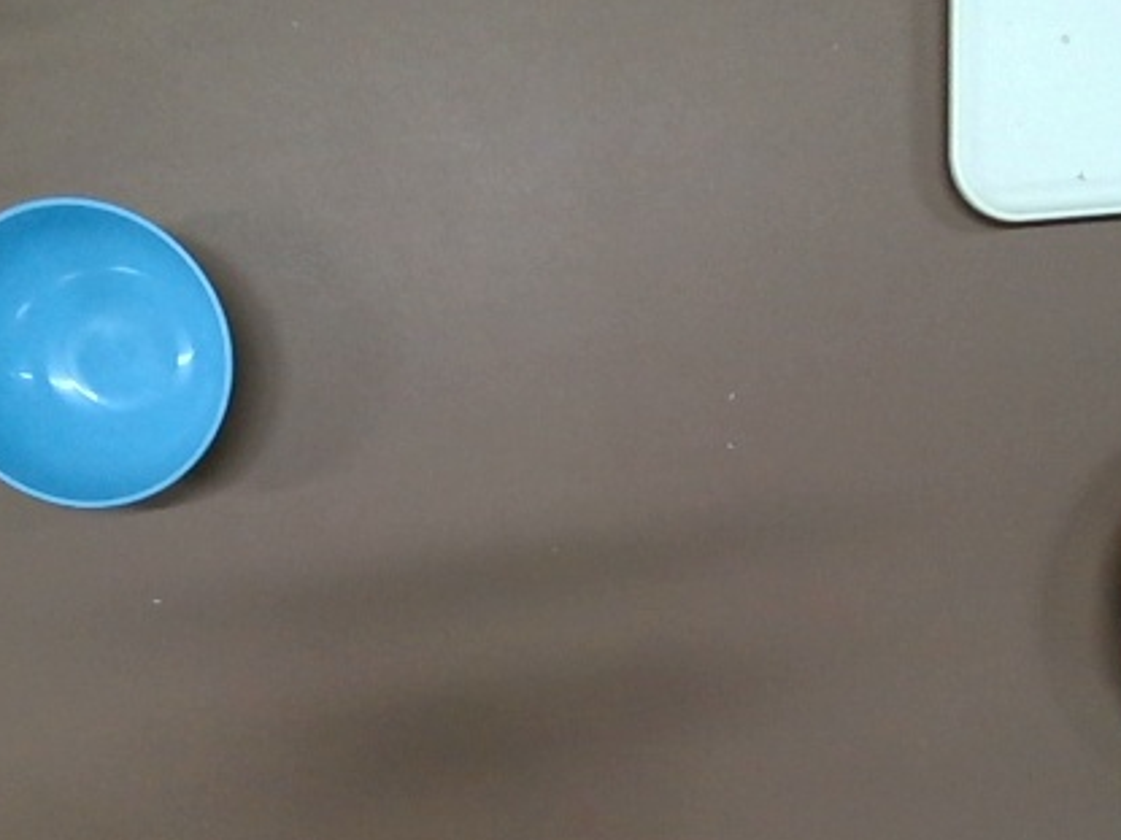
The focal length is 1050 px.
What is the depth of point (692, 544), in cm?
53.5
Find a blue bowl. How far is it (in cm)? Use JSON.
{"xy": [79, 338], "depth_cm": 50.0}
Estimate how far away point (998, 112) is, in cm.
49.4
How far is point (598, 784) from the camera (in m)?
0.560
